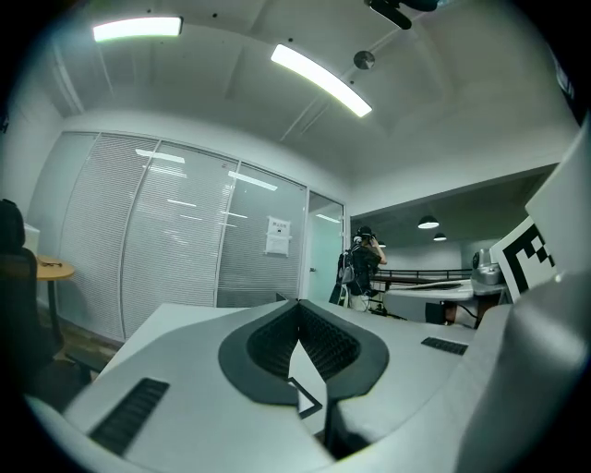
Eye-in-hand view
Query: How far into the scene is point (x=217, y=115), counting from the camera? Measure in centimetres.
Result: I'd estimate 153.6 cm.
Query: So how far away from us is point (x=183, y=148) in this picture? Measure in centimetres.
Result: Its depth is about 128.3 cm.
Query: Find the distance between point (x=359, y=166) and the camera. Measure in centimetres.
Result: About 280.0 cm.
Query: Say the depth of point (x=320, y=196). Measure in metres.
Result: Roughly 2.455 m from the viewpoint.
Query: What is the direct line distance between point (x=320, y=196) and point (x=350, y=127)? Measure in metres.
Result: It comes to 1.532 m.
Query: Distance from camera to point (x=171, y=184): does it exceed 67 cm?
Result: Yes.
